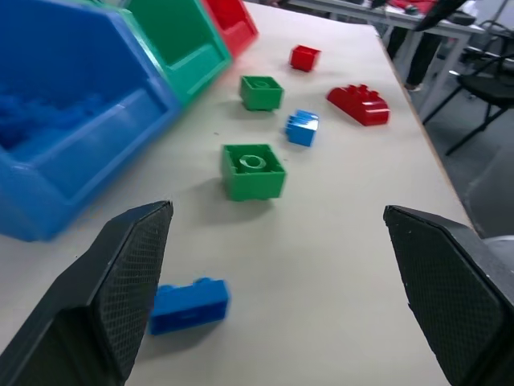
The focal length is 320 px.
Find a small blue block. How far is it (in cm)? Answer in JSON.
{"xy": [188, 306], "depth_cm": 11.9}
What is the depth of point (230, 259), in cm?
15.8
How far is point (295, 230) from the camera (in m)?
0.182
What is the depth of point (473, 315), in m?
0.063
